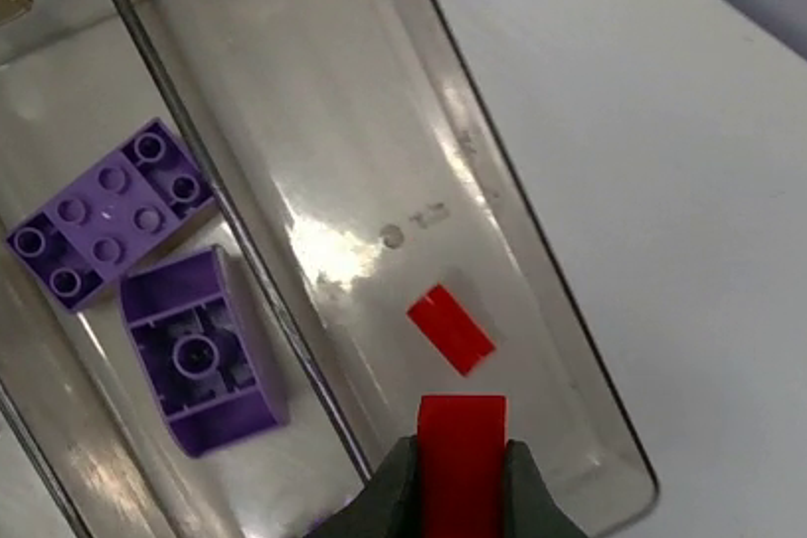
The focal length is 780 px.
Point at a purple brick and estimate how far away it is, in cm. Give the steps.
Pixel: (137, 196)
Opposite edges: (79, 176), (144, 259)
Apparent size = √((144 - 79)² + (259 - 176)²) = 105 px
Actual size ≈ 3.2 cm
Distance = focal length · actual size / apparent size = 780 · 3.2 / 105 = 23.8 cm
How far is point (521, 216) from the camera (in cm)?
28.0
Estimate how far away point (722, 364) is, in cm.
29.6
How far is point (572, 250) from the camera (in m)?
0.285
